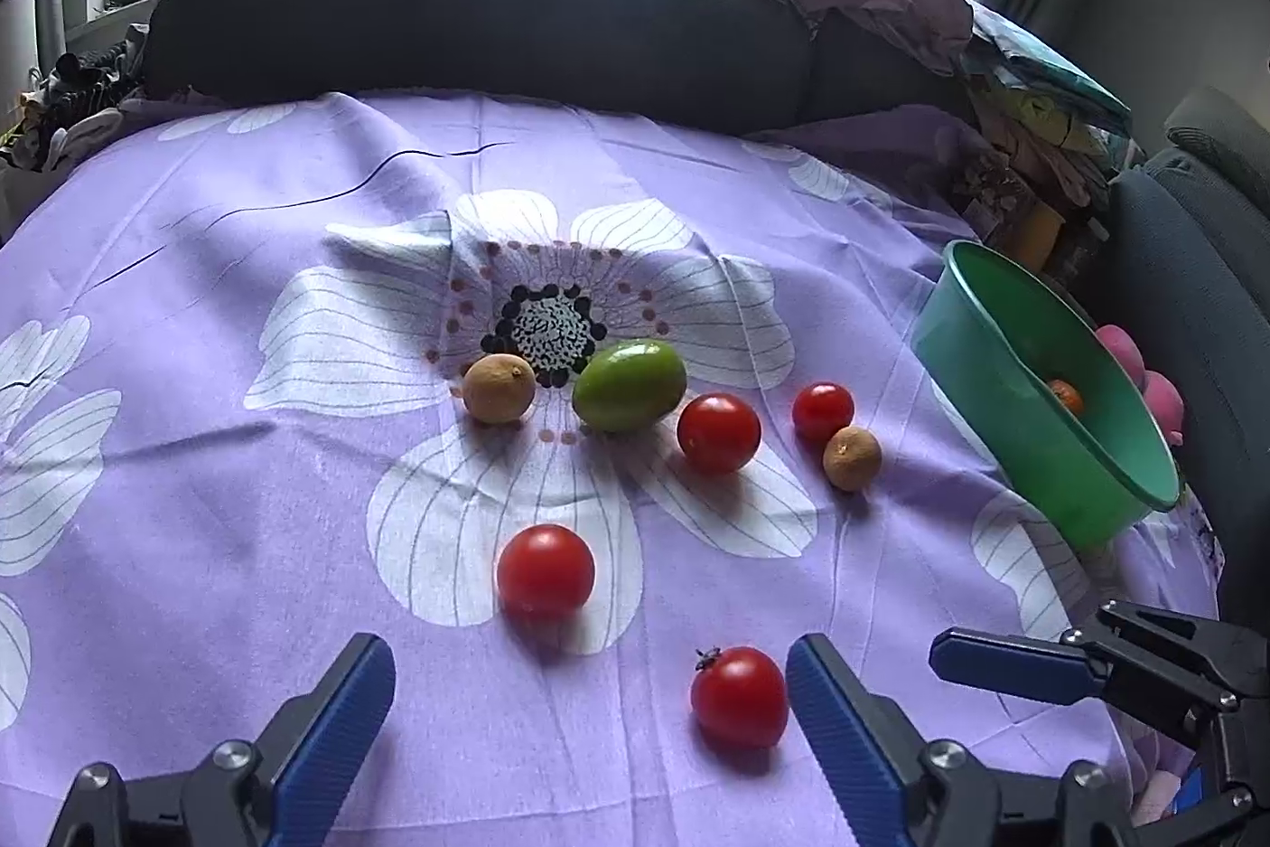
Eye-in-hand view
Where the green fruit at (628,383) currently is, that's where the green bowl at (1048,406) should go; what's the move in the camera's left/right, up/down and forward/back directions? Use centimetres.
Left: 18.1 cm, up: 0.2 cm and forward: 1.8 cm

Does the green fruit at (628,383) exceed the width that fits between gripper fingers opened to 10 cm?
No

